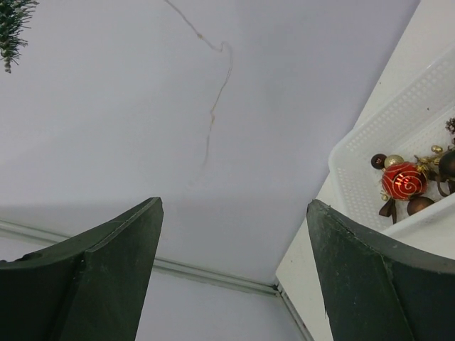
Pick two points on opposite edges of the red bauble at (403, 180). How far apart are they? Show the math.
Actual size: about 6.5 cm
Edge pixels: (396, 164), (410, 196)
Size in the image = sqrt((410 - 396)^2 + (196 - 164)^2) = 35 px
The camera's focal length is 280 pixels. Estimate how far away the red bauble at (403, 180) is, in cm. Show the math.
Distance = focal length * actual size / size in the image = 280 * 6.5 / 35 = 52.0 cm
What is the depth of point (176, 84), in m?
0.666
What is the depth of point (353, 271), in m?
0.089
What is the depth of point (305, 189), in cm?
83.4
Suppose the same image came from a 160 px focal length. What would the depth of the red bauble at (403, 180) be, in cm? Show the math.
Distance = focal length * actual size / size in the image = 160 * 6.5 / 35 = 29.7 cm
